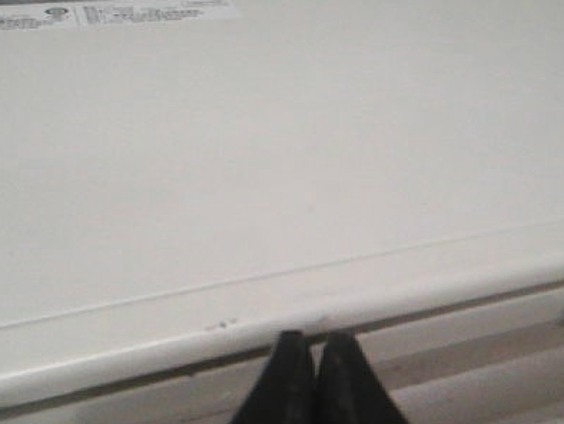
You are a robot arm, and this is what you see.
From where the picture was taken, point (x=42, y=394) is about 11.5 cm away.
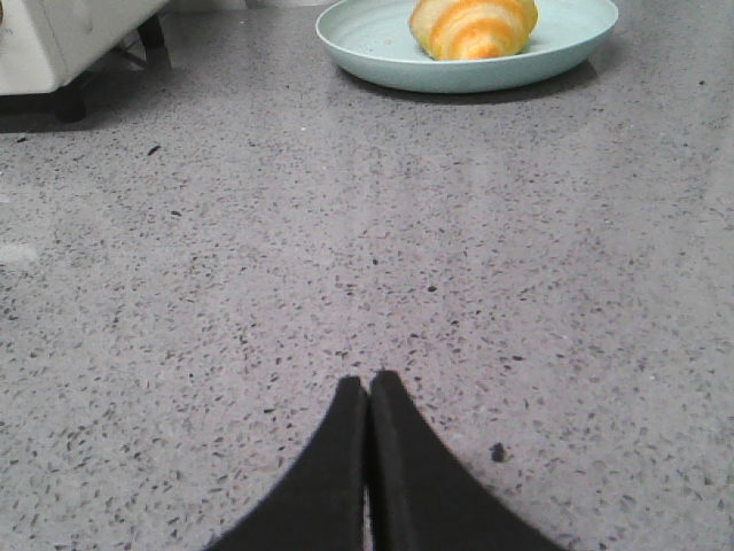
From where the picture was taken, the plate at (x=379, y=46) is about 42.6 cm away.
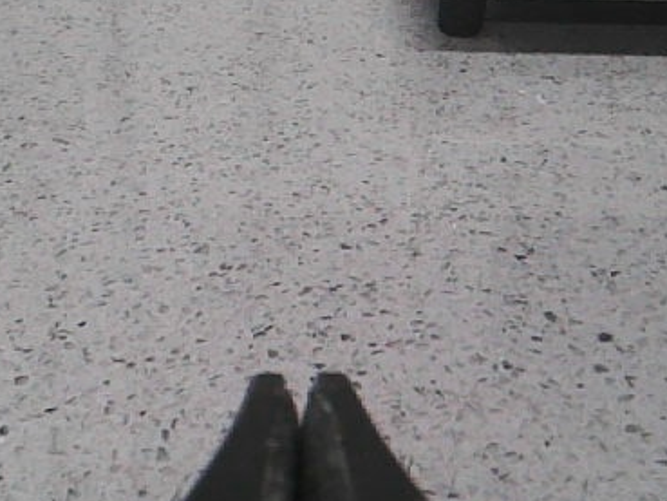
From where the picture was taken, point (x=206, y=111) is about 29.4 cm away.
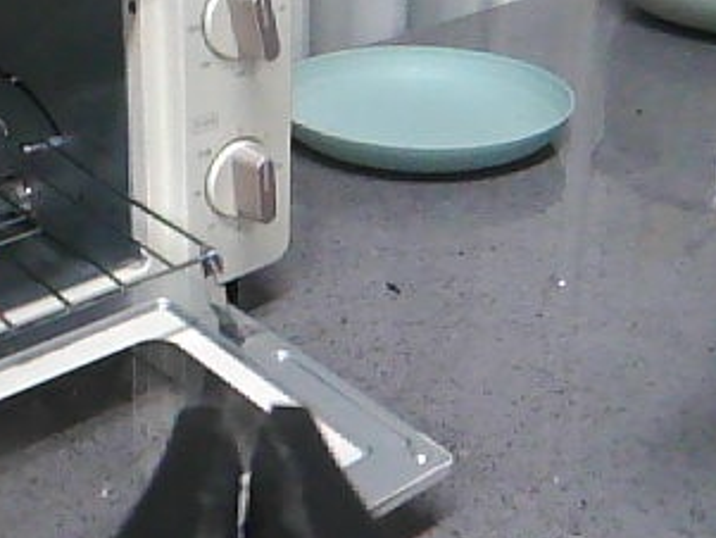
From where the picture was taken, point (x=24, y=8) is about 49.2 cm away.
